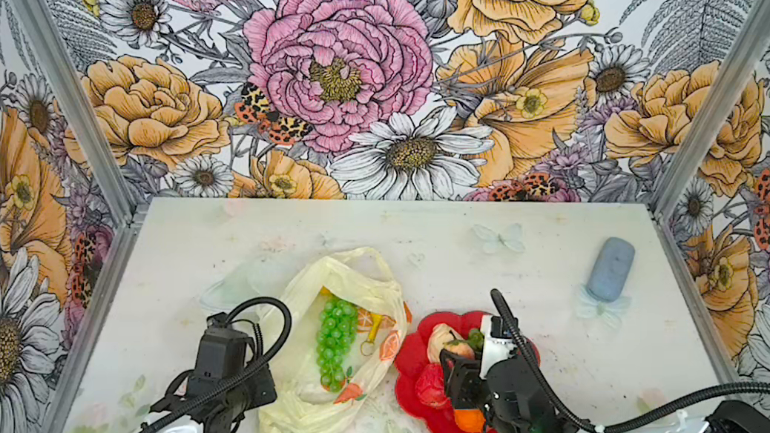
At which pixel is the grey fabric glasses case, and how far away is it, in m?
(608, 276), 1.087 m
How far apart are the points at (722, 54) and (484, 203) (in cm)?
51.8
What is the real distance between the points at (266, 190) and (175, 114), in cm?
25.1
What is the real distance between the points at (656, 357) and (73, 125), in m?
1.155
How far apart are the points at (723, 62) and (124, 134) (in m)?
1.143
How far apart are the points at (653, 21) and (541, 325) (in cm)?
56.3
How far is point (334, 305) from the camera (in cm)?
100.7
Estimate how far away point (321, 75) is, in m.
1.033
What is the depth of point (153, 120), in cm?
110.8
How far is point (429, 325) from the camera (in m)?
0.994
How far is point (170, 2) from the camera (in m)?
0.931
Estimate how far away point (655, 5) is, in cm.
93.4
